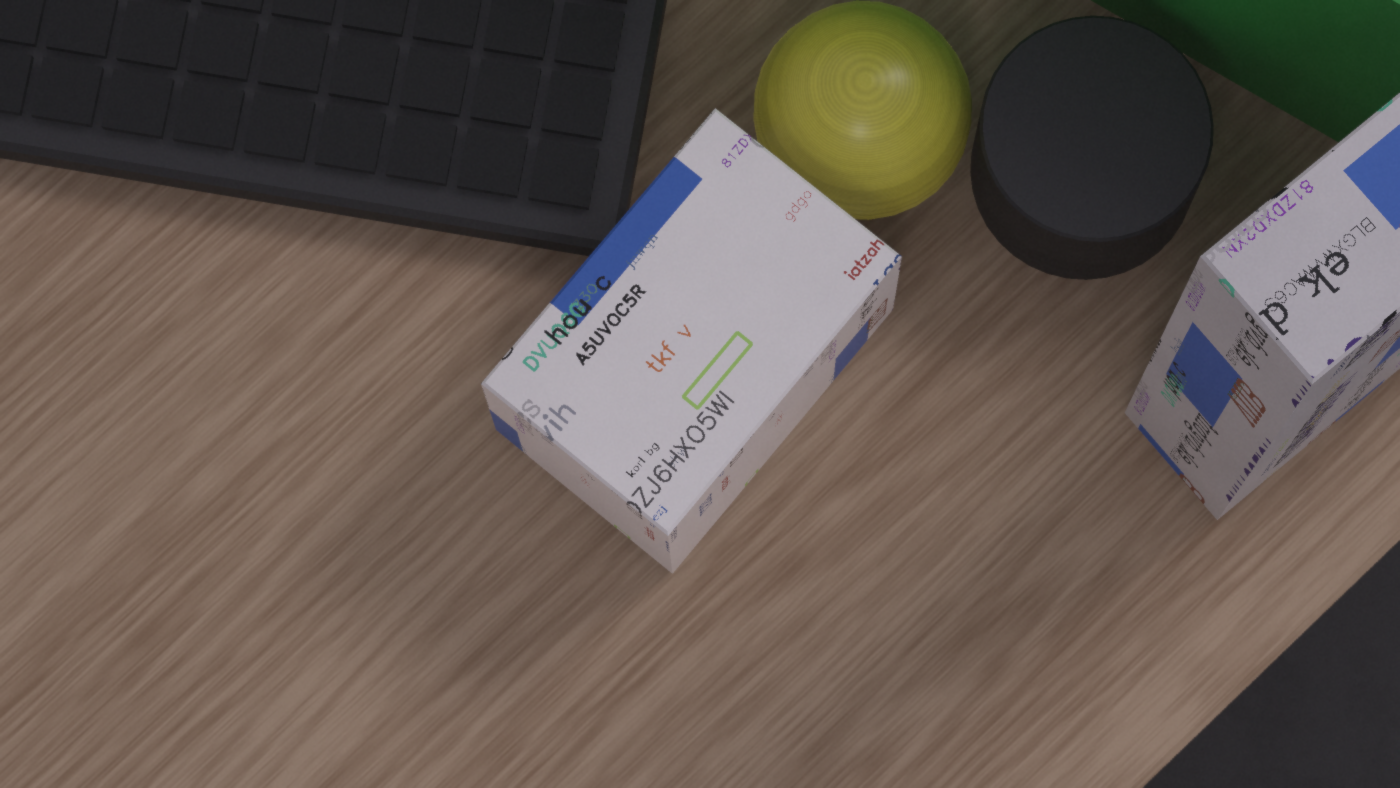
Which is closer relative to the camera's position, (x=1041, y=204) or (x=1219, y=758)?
(x=1041, y=204)

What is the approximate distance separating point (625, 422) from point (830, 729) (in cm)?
10.6

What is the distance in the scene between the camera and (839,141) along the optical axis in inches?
39.79

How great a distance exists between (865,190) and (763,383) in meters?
0.06

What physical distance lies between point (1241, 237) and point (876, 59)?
164 millimetres

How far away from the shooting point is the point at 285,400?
1.05m

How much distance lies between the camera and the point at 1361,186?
2.872ft

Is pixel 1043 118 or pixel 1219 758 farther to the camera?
pixel 1219 758

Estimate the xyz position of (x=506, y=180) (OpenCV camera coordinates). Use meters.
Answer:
(-0.051, -0.056, 1.046)

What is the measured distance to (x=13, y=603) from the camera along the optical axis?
3.420 ft

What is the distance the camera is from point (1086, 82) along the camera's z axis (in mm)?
1021

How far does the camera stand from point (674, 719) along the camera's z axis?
3.394ft

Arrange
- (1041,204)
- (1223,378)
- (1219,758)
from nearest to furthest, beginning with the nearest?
(1223,378), (1041,204), (1219,758)

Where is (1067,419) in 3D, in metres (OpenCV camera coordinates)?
(0.096, 0.007, 1.049)

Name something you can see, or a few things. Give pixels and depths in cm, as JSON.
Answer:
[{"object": "box", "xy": [693, 340], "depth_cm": 99.0}]

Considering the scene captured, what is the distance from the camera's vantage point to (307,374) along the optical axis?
1.05m

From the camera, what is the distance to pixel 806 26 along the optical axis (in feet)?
3.36

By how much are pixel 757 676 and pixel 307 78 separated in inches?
7.74
